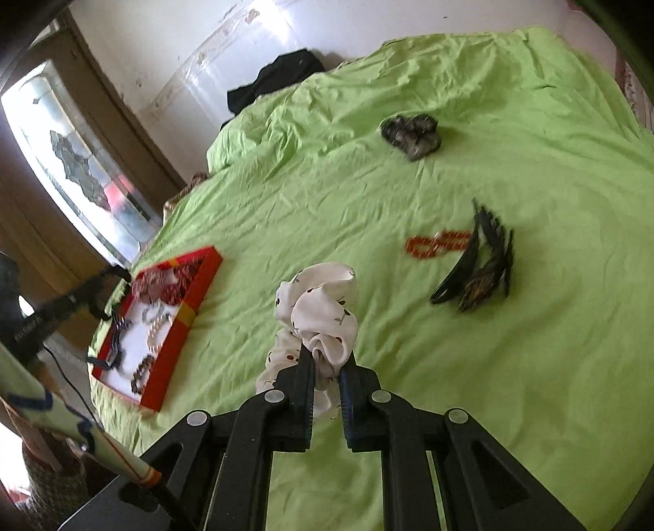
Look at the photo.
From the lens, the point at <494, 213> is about 8.1 inches away.
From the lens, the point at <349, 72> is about 15.2 inches away.
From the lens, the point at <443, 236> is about 8.6 inches away.
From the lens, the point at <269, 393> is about 3.0 inches away.
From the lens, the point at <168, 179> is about 42.2 inches away.
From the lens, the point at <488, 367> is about 5.1 inches away.
